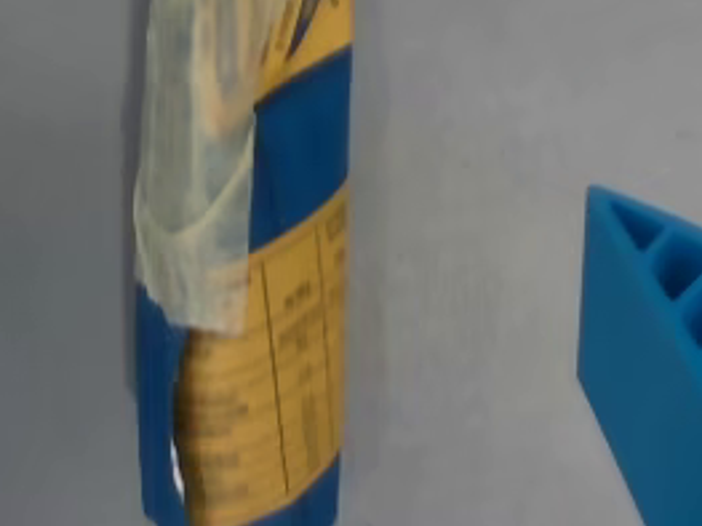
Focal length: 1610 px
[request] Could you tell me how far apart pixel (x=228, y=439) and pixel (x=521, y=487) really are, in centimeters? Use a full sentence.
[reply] distance from pixel (x=228, y=439) to pixel (x=521, y=487) is roughly 7.2 centimeters
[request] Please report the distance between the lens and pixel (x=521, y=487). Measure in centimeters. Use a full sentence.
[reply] Pixel (x=521, y=487) sits 30.3 centimeters from the camera.
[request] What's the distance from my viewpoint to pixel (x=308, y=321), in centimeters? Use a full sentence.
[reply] Pixel (x=308, y=321) is at a depth of 25.8 centimeters.
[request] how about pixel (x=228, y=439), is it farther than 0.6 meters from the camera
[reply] Nope.
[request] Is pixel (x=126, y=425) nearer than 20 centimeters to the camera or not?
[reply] Nope.
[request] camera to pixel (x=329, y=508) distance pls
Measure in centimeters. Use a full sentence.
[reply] From the lens, pixel (x=329, y=508) is about 27.9 centimeters away.
